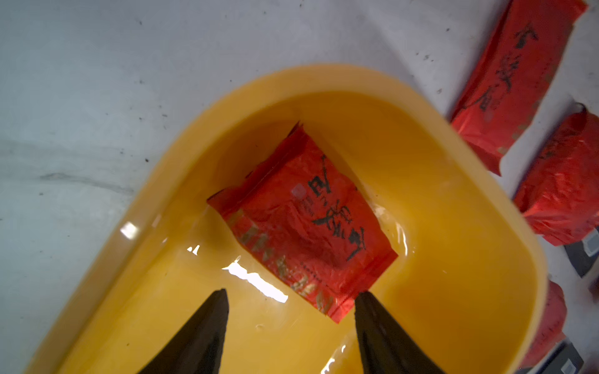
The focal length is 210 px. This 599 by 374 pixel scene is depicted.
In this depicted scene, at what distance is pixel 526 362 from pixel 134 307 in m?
0.369

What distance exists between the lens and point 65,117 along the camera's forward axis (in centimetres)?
8.9

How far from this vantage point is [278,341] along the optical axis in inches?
5.47

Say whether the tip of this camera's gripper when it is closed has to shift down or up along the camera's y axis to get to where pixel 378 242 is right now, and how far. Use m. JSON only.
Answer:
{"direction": "up", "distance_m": 0.020}

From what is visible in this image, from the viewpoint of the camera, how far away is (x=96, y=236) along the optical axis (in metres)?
0.101

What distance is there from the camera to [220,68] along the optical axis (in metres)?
0.099

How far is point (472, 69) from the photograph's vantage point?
134mm

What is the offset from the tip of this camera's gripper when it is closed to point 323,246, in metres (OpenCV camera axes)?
(0.014, -0.022, 0.007)

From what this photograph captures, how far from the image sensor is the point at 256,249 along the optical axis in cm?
9.5

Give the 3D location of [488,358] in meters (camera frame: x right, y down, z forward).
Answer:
(0.096, 0.080, 0.103)

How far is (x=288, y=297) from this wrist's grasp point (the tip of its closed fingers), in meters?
0.042

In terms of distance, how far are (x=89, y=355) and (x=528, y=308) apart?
8.43 inches

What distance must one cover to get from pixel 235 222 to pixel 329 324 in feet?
0.342

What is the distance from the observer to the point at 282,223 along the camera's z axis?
0.314 feet

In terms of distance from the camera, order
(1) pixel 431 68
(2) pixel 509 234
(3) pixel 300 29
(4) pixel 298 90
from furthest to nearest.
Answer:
(1) pixel 431 68 → (3) pixel 300 29 → (2) pixel 509 234 → (4) pixel 298 90

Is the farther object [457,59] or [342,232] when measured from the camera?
[457,59]

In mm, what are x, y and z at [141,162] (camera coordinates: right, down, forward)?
(-72, -10, 99)

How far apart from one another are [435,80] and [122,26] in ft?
0.534

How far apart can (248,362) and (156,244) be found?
95mm

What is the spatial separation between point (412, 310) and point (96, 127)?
0.640ft

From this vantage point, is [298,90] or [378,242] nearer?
[298,90]

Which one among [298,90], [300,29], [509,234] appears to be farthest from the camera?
[300,29]

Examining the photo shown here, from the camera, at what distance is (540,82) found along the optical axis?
13.1 cm

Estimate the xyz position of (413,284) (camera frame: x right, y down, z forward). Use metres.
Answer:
(0.079, 0.062, 0.139)

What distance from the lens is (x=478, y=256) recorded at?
10.0 cm

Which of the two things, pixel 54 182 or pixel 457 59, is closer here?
pixel 54 182

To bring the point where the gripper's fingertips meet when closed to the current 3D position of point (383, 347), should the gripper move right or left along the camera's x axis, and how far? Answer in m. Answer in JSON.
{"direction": "right", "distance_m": 0.031}
